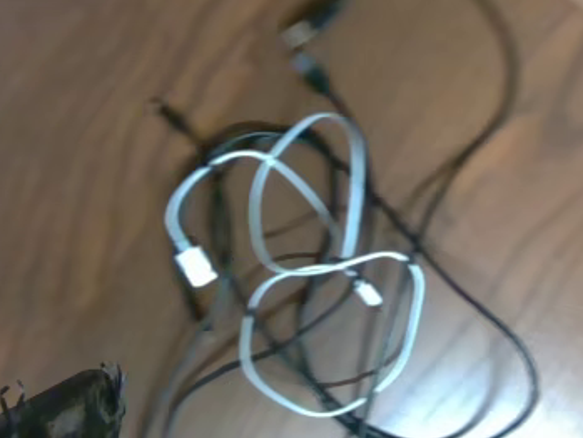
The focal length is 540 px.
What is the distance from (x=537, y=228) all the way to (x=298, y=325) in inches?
7.41

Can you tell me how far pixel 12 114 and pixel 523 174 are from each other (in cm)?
35.6

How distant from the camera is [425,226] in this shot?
1.252 feet

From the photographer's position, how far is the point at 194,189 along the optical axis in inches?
15.34

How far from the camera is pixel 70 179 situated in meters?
0.393

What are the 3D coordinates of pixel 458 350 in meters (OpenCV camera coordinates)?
(0.123, 0.096, 0.382)

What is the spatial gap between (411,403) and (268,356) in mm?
110

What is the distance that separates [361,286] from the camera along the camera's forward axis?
38.3cm

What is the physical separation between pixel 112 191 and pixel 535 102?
12.02 inches

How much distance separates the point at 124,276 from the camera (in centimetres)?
39.3

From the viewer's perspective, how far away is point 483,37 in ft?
1.237

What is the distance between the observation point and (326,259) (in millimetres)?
386

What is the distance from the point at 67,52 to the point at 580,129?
364 millimetres

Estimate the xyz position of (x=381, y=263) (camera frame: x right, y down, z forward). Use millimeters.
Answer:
(66, 32, 384)

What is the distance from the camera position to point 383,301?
384mm

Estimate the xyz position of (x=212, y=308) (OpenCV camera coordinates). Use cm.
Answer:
(-5.3, 6.2, 39.0)

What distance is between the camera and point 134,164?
39.1cm

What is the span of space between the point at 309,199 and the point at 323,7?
13.5 cm
